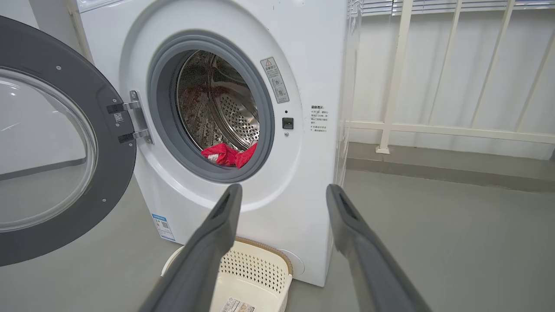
(1) Distance of the pale railing at (455, 131) from the lens? Reply in plain English.
Solution: The camera depth at the pale railing at (455, 131) is 43.1in.
(2) how much farther is the point at (216, 118) compared to the point at (206, 177)
Reply in plain English.
Solution: Along the viewing axis, the point at (216, 118) lies beyond the point at (206, 177) by 12.7in.
(3) From the point at (192, 175), how far is the pale railing at (455, 131)? Reply in plain English.
Solution: As the crow flies, the point at (192, 175) to the pale railing at (455, 131) is 51.3in.
(4) How much distance separates the camera from the point at (443, 93)? Reply in plain English.
Solution: The estimated depth of the point at (443, 93) from the camera is 43.7in.
(5) Depth of the point at (192, 175) minus depth of the point at (292, 168)? Reply in plain English.
Solution: The front-to-back separation from the point at (292, 168) back to the point at (192, 175) is 5.5in.
